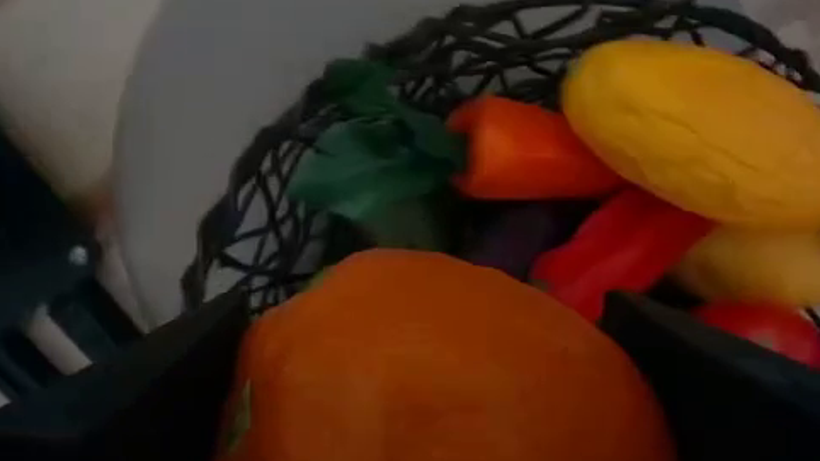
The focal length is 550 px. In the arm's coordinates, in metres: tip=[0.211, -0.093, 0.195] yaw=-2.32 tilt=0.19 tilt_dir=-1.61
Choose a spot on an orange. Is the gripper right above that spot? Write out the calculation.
Orange: at (455, 397)
Where the gripper would land: (432, 318)
Gap right in the image ≈ -0.006 m (as if seen from straight overhead; perspective puts the point's pixel right of the landing spot)
Gap up in the image ≈ 0.005 m (as if seen from straight overhead; perspective puts the point's pixel below the landing spot)
Image right, in the arm's axes = (cos(yaw), sin(yaw)) = (cos(-2.32), sin(-2.32)) = (-0.681, -0.732)
Image up, in the arm's axes = (-sin(yaw), cos(yaw)) = (0.732, -0.681)
Move = gap right × image right + gap up × image up = -0.006 × (-0.681, -0.732) + 0.005 × (0.732, -0.681) = (0.008, 0.001) m
Goal = tip + move = (0.211, -0.093) + (0.008, 0.001) = (0.219, -0.092) m
Distance to move = √(0.008² + 0.001²) = 0.008 m
Lined up (within 0.02 m)? 0.008 < 0.02, so yes
